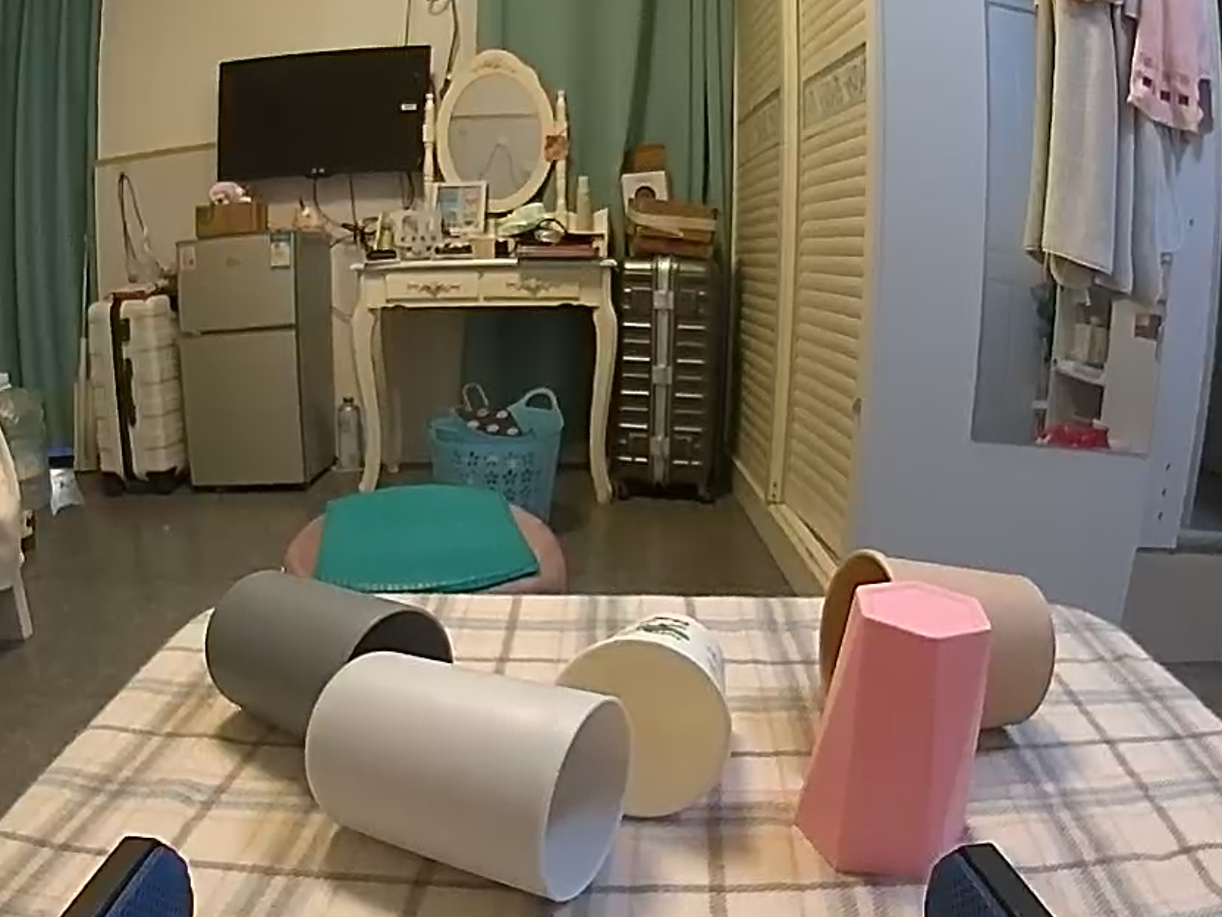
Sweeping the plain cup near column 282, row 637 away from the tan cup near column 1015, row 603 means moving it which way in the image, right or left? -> left
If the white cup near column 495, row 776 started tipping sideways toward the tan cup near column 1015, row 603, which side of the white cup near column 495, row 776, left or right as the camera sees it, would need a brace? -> right
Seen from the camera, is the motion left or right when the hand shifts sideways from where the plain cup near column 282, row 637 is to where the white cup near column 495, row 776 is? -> right
